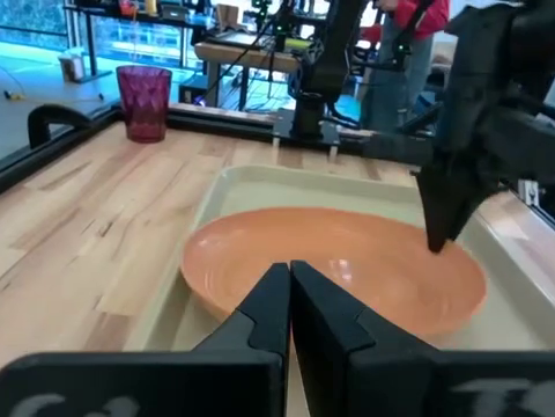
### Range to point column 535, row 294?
396 mm.

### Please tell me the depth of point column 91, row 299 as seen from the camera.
299 mm.

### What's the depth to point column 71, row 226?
382 mm.

